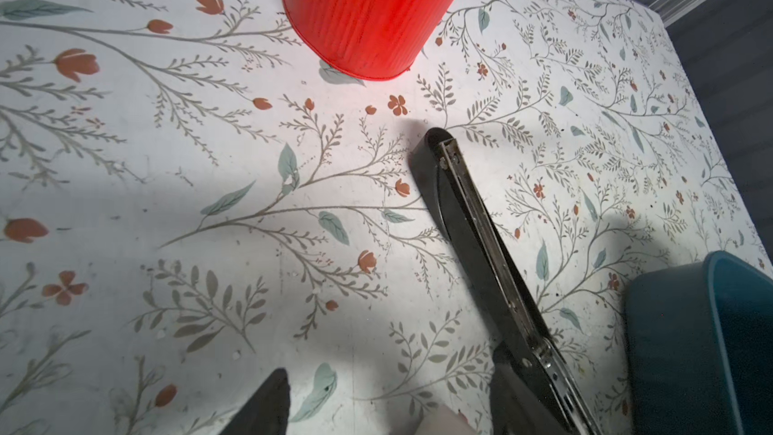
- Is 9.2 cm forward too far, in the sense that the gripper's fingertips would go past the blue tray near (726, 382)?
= yes
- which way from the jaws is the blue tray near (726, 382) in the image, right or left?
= right
